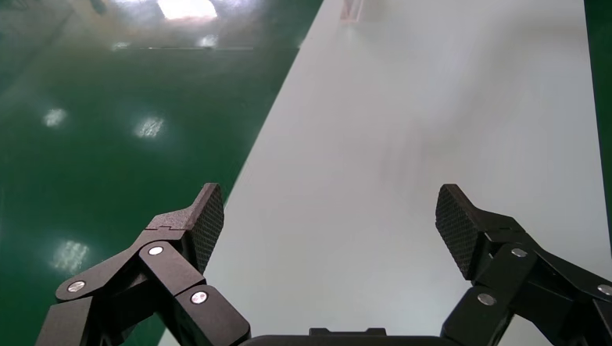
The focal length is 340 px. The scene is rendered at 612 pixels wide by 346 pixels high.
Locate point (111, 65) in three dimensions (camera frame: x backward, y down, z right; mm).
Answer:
(-816, -256, -465)

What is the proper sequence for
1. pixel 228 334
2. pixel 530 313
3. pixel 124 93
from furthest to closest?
pixel 124 93, pixel 530 313, pixel 228 334

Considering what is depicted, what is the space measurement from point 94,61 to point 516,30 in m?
0.976

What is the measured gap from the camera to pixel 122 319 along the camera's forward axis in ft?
0.326

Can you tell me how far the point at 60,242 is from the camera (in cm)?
57.8

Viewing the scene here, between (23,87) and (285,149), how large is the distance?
0.671 meters

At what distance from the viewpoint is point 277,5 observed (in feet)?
2.866

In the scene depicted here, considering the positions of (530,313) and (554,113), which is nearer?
(530,313)

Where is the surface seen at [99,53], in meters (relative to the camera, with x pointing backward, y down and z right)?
(-0.845, -0.296, -0.510)

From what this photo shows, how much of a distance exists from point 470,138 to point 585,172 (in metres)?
0.181

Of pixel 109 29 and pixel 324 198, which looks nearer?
pixel 324 198

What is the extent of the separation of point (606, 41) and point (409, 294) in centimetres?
68.9

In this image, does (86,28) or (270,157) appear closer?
(270,157)

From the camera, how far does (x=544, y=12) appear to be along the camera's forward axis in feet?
2.445

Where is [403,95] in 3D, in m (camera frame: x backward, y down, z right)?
(-0.668, -0.152, 0.193)

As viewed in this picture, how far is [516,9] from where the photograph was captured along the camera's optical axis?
0.763 metres

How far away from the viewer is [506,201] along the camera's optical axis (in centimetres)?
53.4

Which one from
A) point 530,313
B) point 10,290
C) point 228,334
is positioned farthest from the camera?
point 10,290

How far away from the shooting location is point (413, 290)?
486mm

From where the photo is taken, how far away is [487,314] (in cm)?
7.8

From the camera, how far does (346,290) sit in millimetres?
494

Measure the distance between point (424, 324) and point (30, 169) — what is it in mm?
764

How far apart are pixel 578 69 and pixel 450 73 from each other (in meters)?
0.239
